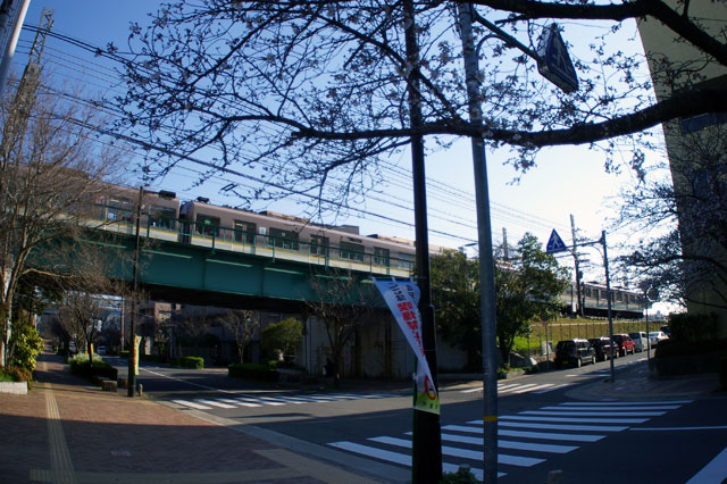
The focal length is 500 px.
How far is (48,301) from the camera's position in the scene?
2605 centimetres

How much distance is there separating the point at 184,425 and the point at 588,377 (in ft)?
71.5

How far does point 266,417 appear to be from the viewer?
53.7 ft

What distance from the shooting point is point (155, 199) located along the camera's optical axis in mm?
24438

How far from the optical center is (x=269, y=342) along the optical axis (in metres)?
41.7

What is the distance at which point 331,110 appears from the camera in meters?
6.36

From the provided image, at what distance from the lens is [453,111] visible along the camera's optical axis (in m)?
5.60

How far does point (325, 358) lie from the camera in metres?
38.7

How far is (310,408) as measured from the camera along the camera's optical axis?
748 inches

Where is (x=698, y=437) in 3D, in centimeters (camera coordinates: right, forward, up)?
(674, 1009, -395)

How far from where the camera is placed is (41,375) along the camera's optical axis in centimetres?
3059

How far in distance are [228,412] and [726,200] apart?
1750 cm

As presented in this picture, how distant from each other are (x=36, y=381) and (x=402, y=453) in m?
23.8

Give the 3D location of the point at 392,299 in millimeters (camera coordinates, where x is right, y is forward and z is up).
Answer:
(356, 6160, -706)

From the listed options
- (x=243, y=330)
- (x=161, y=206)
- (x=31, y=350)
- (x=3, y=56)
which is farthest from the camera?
(x=243, y=330)

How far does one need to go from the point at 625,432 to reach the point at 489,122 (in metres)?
9.14

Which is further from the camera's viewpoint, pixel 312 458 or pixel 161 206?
pixel 161 206

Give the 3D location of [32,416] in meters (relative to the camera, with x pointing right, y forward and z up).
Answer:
(-8.55, 12.92, -4.50)

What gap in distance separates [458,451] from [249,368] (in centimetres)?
2711

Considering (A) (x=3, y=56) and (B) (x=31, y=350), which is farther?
(B) (x=31, y=350)

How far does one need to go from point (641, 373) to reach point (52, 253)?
28668 millimetres

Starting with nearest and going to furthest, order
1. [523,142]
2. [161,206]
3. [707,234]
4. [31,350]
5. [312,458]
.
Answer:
[523,142], [312,458], [707,234], [31,350], [161,206]

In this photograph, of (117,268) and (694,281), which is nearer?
(694,281)
